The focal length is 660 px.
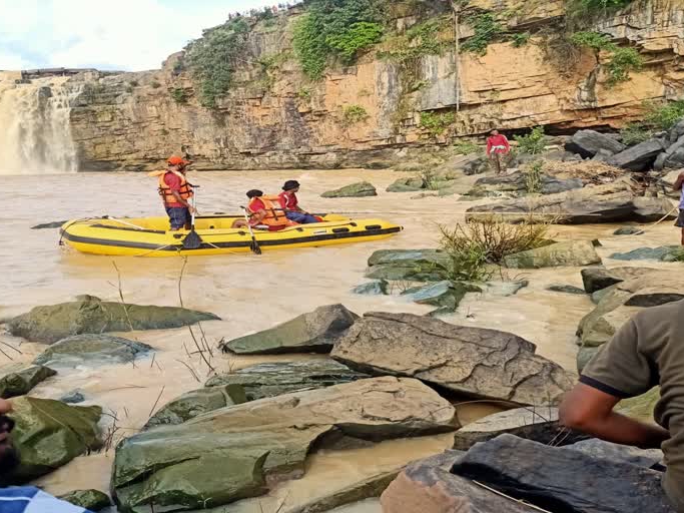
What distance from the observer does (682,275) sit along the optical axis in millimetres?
4803

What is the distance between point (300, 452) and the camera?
9.96 feet

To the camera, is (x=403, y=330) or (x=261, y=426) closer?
(x=261, y=426)

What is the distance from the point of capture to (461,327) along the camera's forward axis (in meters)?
4.14

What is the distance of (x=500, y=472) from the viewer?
2.02 metres

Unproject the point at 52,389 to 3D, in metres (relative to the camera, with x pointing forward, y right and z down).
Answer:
(4.25, -1.85, 0.85)

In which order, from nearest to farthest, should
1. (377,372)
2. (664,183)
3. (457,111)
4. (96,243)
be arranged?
1. (377,372)
2. (96,243)
3. (664,183)
4. (457,111)

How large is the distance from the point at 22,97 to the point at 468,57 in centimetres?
2199

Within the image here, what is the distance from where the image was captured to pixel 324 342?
4758 millimetres

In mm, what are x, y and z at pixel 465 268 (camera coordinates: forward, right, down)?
(6919, 1284, 120)

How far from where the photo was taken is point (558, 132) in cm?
2365

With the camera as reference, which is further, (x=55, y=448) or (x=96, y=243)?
(x=96, y=243)

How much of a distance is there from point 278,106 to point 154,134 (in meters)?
7.25

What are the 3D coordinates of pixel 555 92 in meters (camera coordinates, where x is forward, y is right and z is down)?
(22.96, 7.38, -5.66)

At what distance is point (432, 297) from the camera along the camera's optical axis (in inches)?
243

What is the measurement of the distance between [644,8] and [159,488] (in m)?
22.0

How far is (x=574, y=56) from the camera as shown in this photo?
22428mm

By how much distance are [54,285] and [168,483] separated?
6.29 meters

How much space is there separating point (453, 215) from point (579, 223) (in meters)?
2.61

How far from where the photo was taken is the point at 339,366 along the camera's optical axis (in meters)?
4.31

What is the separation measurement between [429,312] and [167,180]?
586 centimetres

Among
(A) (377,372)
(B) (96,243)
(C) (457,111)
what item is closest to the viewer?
(A) (377,372)

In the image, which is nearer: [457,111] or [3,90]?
[457,111]
